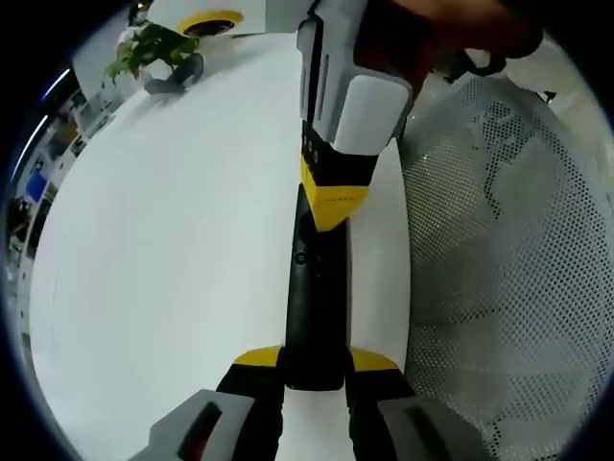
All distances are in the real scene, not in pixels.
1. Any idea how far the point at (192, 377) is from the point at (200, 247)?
0.109 m
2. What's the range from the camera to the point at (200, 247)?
0.151 m
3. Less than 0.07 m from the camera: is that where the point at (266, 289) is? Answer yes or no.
No
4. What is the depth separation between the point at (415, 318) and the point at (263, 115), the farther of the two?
0.084 m
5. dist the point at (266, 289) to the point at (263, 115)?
0.216 m
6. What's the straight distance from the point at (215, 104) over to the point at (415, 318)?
0.388 m
